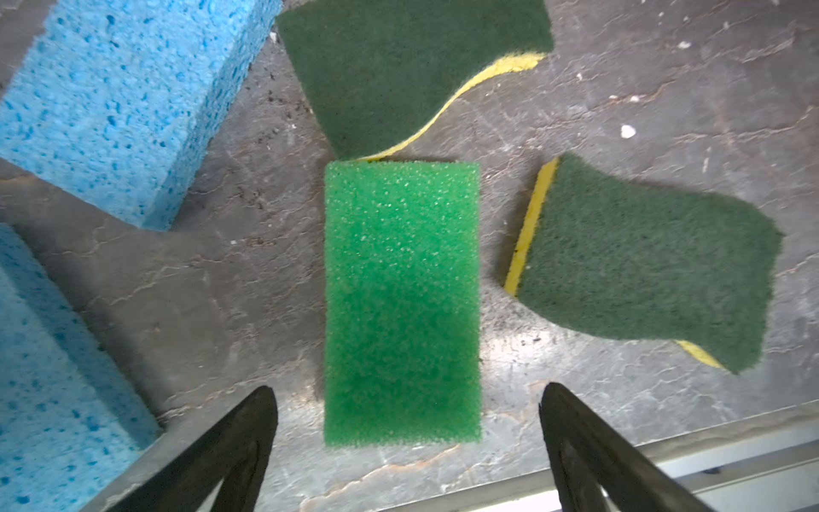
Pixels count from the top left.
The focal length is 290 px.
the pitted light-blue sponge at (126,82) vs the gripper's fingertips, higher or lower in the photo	higher
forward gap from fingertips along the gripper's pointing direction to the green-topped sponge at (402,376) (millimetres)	22
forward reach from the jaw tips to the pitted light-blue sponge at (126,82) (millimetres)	79
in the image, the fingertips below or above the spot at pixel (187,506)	above
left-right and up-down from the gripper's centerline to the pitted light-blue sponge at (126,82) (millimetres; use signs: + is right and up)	-123, +91
